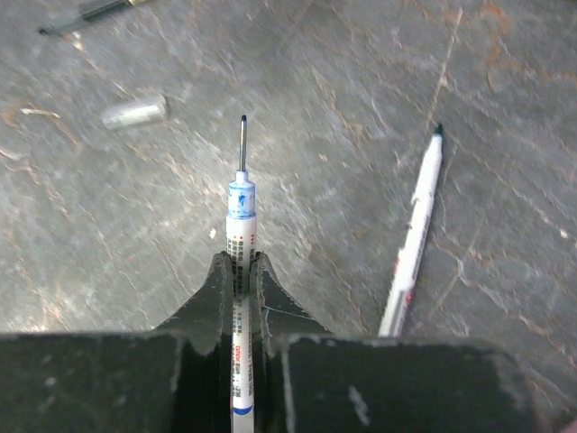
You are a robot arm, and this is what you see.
Give the depth of the surface at (233,224) relative to the camera. Report lengths in millimetres. A rough figure will do. 136 millimeters
Check whether the distance from the camera to the surface at (223,89) exceeds 100 millimeters. yes
Distance of the surface at (61,30) from the lens? Report lengths in millimetres. A rough figure will do. 253 millimeters
Is the surface at (198,237) nearer to the camera than the surface at (412,214), or the other way round? the surface at (412,214)
depth of the surface at (288,41)
Report lengths in millimetres. A rough figure will do. 219 millimeters
Find the distance between the surface at (288,41) and the surface at (198,237). Report lengths in millimetres. A rough figure will do. 122 millimeters
